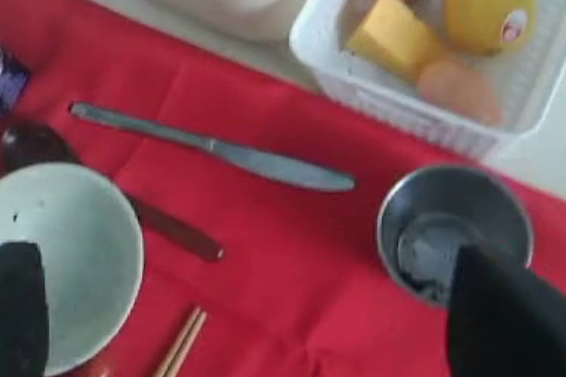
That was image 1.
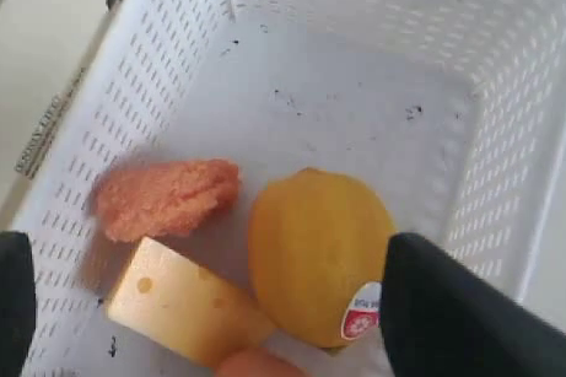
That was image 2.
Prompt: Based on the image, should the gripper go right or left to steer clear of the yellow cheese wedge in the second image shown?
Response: right

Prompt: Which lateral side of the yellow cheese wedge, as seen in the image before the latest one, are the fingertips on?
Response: left

